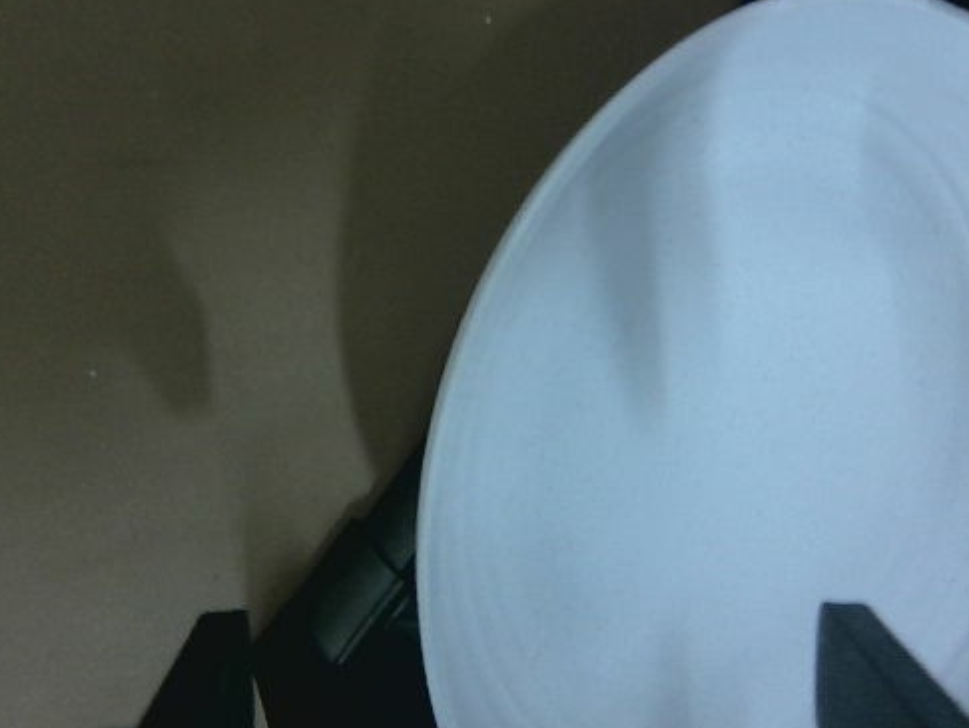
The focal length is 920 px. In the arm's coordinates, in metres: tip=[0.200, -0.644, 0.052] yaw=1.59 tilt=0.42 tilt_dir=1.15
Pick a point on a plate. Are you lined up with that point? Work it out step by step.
Plate: pixel (764, 375)
Spot straight below the gripper: (476, 566)
Offset right in the image ≈ 0.083 m
Offset up in the image ≈ 0.018 m
Image right, in the arm's axes = (cos(yaw), sin(yaw)) = (cos(1.59), sin(1.59)) = (-0.019, 1.000)
Image up, in the arm's axes = (-sin(yaw), cos(yaw)) = (-1.000, -0.019)
Move = offset right × image right + offset up × image up = 0.083 × (-0.019, 1.000) + 0.018 × (-1.000, -0.019) = (-0.020, 0.083) m
New position = tip + move = (0.200, -0.644) + (-0.020, 0.083) = (0.180, -0.561) m
Length of the move = √((-0.020)² + 0.083²) = 0.085 m
Lined up (within 0.02 m)? 0.085 ≥ 0.02, so no
